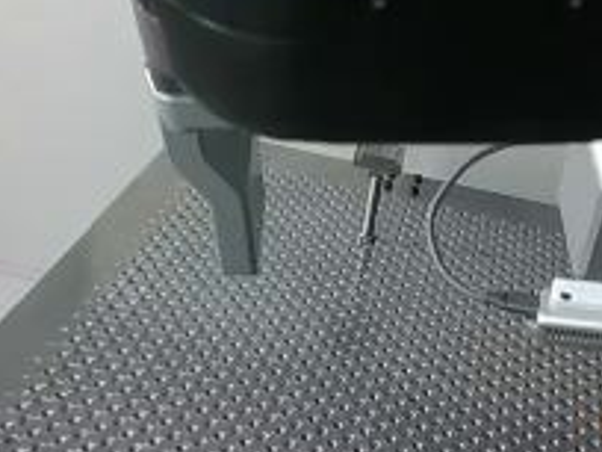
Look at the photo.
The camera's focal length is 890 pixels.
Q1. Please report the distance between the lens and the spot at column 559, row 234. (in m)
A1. 0.943 m

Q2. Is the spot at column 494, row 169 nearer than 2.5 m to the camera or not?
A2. yes

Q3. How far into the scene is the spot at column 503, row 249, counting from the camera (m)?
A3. 0.906 m

